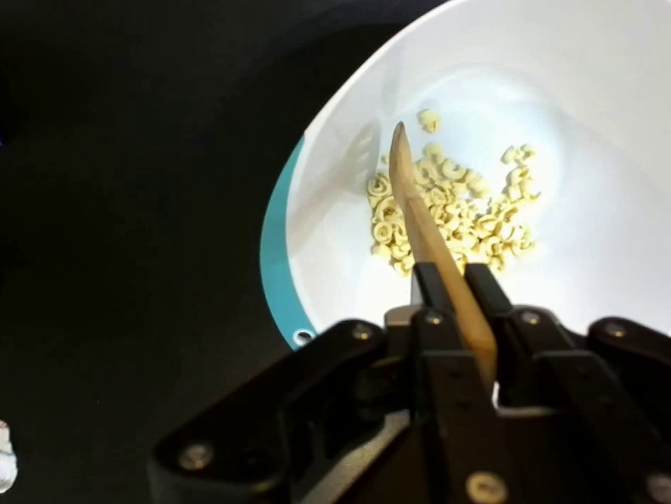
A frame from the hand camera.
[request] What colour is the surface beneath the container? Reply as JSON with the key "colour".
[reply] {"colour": "black"}
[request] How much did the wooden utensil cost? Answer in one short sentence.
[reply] I can't tell its price from a photo.
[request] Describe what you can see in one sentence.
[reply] My black gripper is holding a wooden utensil over a white bowl with small pale yellow pieces in it, on a dark surface.
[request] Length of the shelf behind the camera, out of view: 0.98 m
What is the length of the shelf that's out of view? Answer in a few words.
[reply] 0.98 m
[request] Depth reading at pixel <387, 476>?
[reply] 8.2 cm.
